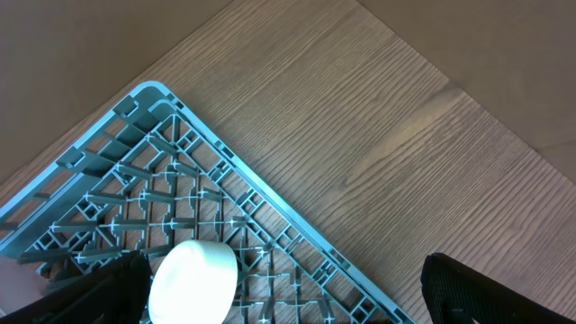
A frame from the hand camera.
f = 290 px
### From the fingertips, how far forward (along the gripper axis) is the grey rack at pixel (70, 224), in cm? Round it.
Approx. 24 cm

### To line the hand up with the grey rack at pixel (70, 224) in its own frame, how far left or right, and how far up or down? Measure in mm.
Left: 291 mm, down: 168 mm

